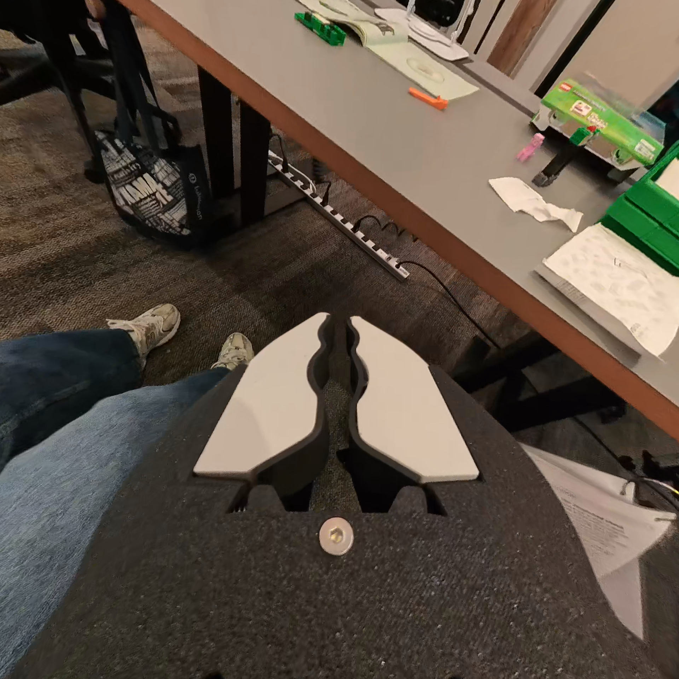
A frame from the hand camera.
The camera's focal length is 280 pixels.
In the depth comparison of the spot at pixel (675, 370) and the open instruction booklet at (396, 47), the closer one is the spot at pixel (675, 370).
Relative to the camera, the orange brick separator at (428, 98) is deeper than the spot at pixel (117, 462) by 266 mm.
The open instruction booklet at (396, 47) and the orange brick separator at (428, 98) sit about 209 mm from each other.
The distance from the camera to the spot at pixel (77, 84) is 1013 mm.
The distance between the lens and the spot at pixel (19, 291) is 788 mm.
